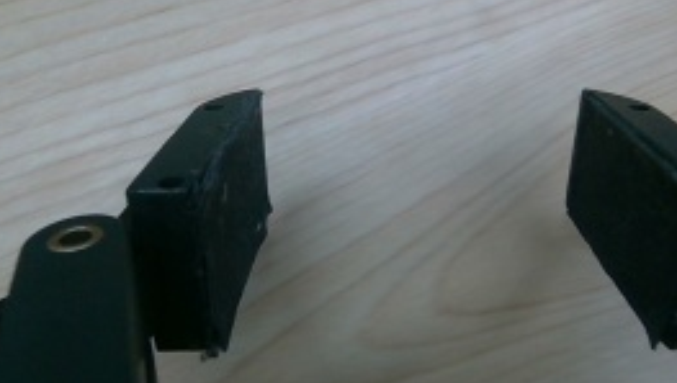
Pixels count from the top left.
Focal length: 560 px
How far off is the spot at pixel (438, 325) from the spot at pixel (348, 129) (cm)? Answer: 4.3
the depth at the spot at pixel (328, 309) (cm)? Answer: 10.4
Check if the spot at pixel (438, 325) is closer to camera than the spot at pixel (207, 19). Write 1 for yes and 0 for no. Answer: 1
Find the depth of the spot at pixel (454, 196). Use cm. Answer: 11.0
